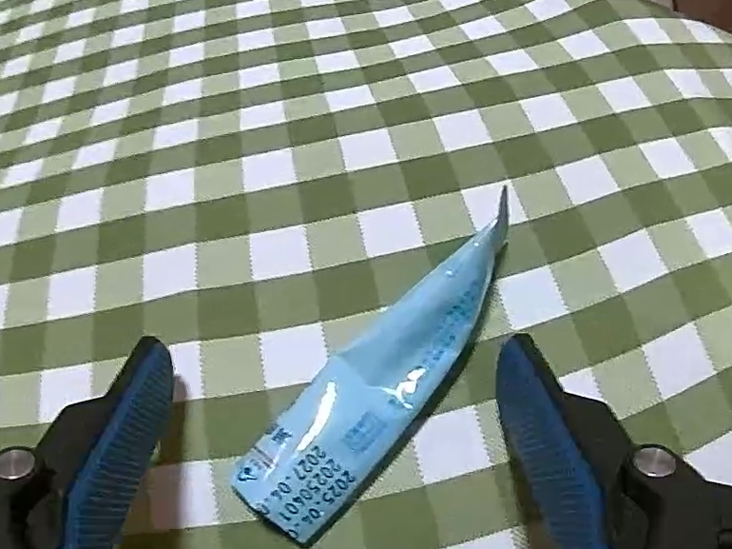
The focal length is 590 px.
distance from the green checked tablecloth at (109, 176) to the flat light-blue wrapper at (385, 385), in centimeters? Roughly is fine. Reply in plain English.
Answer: The 3D distance between the green checked tablecloth at (109, 176) and the flat light-blue wrapper at (385, 385) comes to 11 centimeters.
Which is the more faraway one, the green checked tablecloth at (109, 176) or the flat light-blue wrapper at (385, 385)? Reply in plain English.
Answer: Between the green checked tablecloth at (109, 176) and the flat light-blue wrapper at (385, 385), the object deeper in the scene is the green checked tablecloth.
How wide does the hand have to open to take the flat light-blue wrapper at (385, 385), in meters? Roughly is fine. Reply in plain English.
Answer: For the flat light-blue wrapper at (385, 385), the width is 0.02 meters.
